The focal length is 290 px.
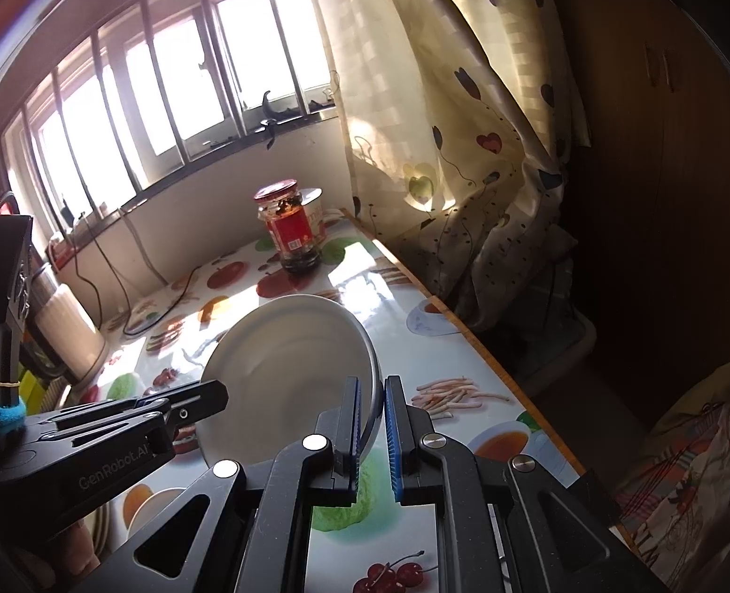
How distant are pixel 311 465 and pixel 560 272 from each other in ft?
2.242

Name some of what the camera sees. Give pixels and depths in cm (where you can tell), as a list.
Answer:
- bowl [284, 366]: 15.9 cm
- white appliance [70, 329]

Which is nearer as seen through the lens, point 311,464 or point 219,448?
point 311,464

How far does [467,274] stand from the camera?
50.2 cm

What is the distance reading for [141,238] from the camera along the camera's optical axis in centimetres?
52.5

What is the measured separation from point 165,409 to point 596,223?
900 mm

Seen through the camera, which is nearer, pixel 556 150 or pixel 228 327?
pixel 228 327

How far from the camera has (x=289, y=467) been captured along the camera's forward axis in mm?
64

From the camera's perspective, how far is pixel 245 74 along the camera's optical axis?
0.485 metres

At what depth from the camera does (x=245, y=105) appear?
0.527 metres

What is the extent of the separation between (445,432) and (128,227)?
742 mm

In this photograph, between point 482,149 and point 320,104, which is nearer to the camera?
point 482,149

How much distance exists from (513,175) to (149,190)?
754mm

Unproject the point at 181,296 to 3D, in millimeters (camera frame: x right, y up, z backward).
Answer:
(-361, 3, -486)

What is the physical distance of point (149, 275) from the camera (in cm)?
57.2

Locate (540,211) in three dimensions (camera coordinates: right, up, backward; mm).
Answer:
(289, 143, -399)

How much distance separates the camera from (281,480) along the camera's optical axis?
59mm

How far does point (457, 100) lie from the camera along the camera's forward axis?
435 mm
